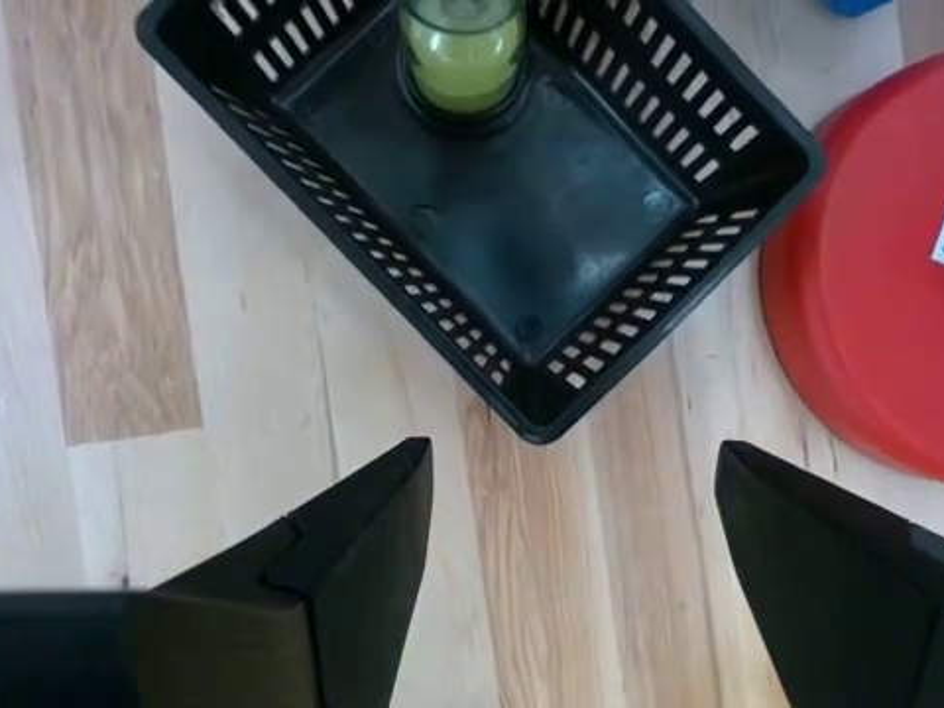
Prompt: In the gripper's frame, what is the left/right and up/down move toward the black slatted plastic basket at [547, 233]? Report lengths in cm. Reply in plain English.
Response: Correction is 0 cm left and 2 cm up.

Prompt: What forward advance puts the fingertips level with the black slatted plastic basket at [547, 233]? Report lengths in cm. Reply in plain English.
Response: Roughly 13 cm.

